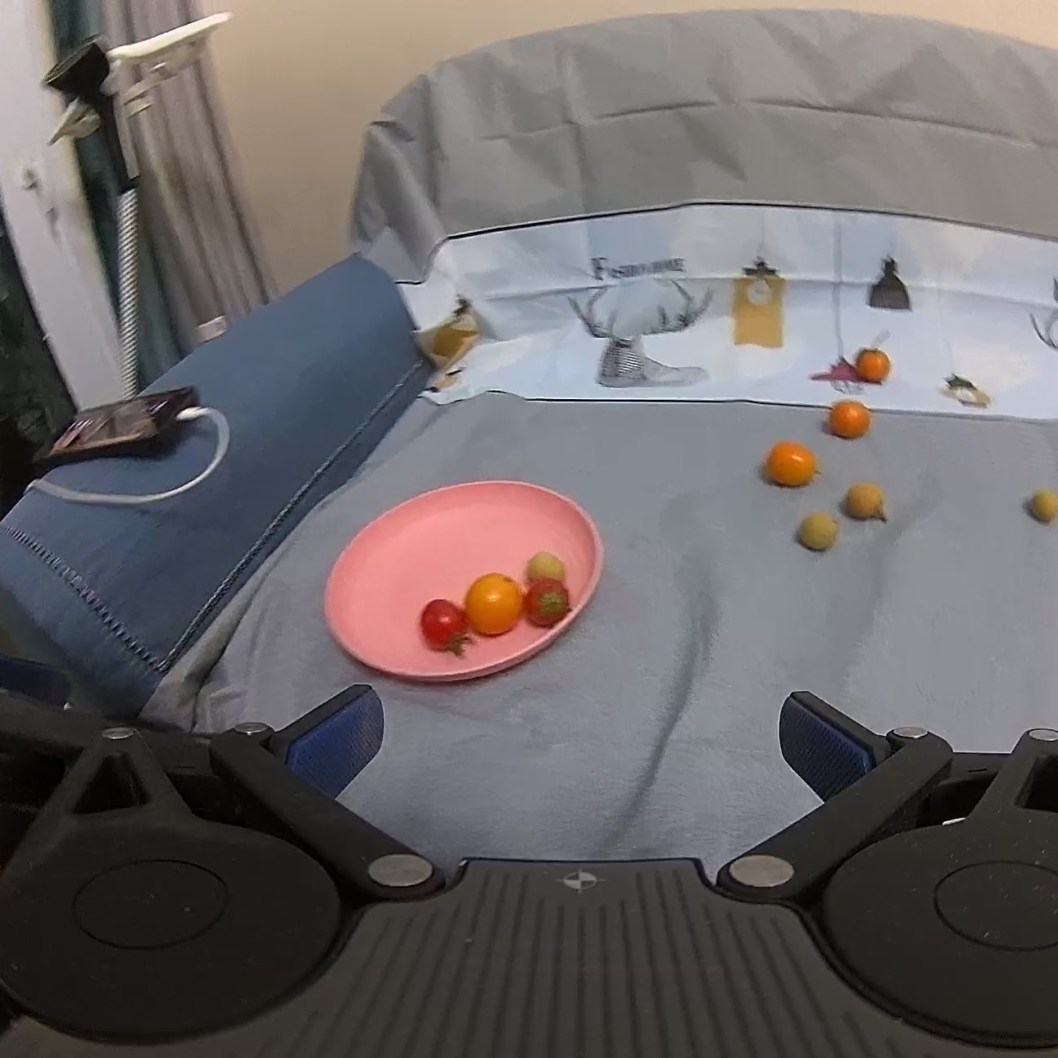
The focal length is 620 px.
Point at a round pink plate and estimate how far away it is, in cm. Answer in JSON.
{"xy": [445, 538], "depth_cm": 47.5}
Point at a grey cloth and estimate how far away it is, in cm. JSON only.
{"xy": [978, 623], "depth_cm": 34.2}
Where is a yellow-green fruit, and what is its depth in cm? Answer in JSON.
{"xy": [1046, 505], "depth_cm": 39.8}
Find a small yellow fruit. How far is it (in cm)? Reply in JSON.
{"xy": [818, 530], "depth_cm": 41.7}
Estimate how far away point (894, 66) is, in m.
0.488
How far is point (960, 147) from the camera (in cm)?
51.5
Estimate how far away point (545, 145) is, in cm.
63.3
